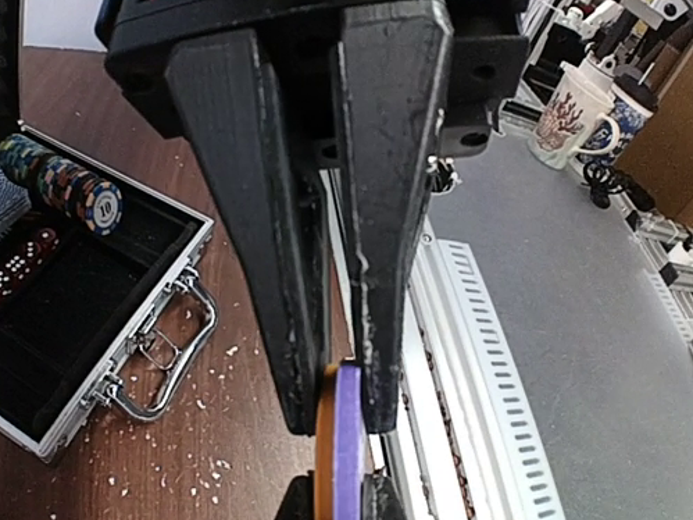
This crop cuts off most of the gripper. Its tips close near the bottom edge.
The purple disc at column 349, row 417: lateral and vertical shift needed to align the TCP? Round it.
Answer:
0 inches right; 1 inch up.
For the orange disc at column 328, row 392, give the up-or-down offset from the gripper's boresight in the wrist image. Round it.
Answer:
1 inch up.
